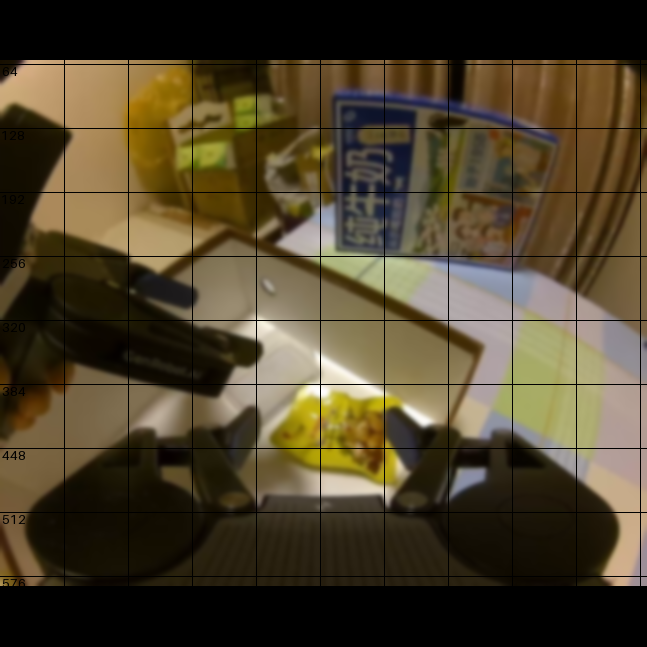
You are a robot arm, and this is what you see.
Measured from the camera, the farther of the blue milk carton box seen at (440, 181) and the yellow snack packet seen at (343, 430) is the blue milk carton box.
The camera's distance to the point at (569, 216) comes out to 32.6 in.
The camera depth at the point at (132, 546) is 1.4 in.
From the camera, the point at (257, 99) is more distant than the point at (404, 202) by 22.6 in.
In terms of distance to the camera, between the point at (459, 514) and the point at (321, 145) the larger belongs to the point at (321, 145).
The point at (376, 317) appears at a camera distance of 8.5 in.
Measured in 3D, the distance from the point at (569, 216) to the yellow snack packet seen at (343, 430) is 49.7 in.
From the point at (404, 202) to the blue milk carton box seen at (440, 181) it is 2.2 in.
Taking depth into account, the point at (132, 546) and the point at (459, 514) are 2.5 in apart.
